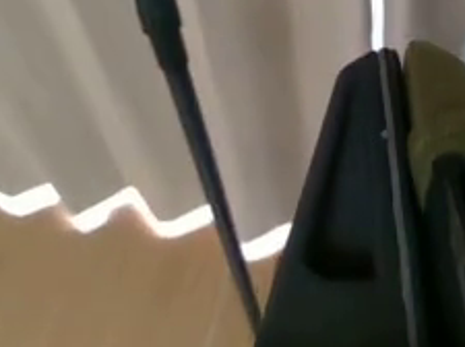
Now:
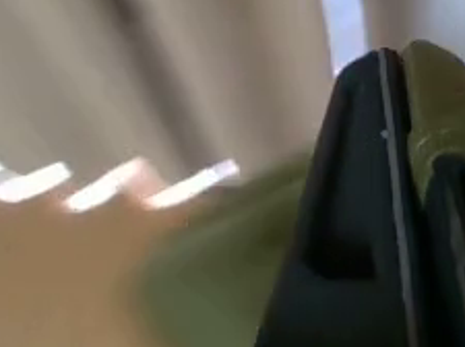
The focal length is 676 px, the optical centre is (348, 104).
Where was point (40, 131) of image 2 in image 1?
[45, 146]
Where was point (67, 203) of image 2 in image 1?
[69, 223]
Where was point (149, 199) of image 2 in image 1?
[153, 228]
